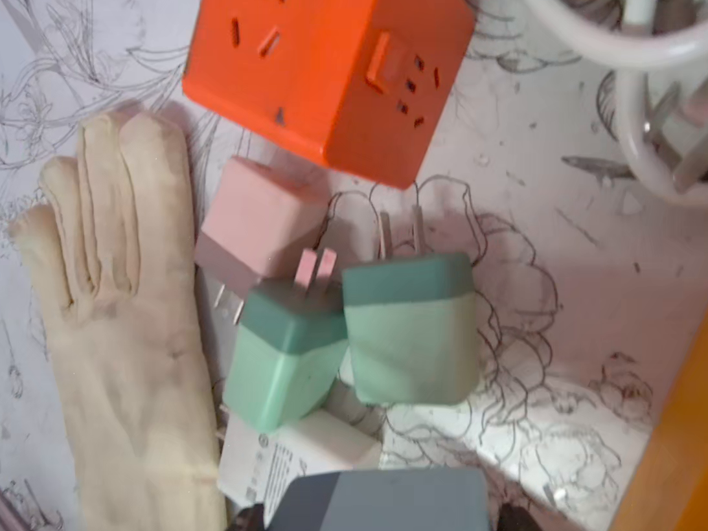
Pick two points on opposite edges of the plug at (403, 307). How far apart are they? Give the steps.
True size ≈ 4.4 cm
Edges: (345, 312), (475, 301)
Size in the image = √((475 − 345)² + (312 − 301)²) = 130 px
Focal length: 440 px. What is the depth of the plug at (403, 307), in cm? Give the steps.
Depth = focal length × true size ÷ size in the image = 440 × 4.4 ÷ 130 = 14.9 cm
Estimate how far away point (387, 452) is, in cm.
17.9
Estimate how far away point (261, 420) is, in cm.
15.8
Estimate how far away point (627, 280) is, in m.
0.14
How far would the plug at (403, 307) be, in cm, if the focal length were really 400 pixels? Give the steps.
Depth = focal length × true size ÷ size in the image = 400 × 4.4 ÷ 130 = 13.5 cm
